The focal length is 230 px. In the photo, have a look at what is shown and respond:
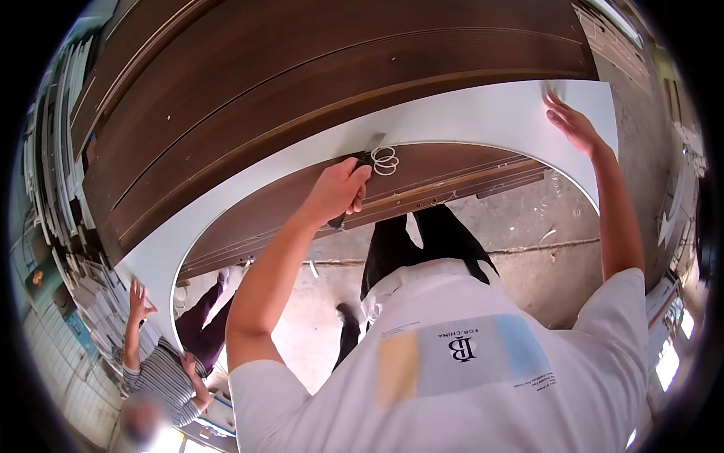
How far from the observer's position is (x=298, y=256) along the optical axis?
1.209ft

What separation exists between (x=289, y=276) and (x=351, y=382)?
0.664 feet

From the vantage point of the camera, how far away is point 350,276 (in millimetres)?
1555

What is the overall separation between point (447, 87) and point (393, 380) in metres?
0.473

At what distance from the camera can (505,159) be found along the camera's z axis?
1.468ft

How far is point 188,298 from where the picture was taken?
1.749 metres

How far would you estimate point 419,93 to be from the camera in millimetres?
366

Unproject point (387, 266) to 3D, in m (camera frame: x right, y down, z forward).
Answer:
(0.069, 0.102, 0.630)

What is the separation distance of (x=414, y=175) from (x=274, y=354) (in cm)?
42.0

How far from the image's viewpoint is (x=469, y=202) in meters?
1.403

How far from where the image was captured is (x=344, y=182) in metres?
0.369

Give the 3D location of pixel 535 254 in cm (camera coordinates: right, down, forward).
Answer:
(149.5, 21.5, 157.7)

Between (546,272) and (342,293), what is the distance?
1866 mm

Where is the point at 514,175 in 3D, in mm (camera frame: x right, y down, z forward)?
(401, -143, 503)

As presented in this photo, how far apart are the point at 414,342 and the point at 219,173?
498 mm

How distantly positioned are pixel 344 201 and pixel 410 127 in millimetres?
184

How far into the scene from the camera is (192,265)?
0.562 m

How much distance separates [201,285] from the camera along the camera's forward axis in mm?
1586
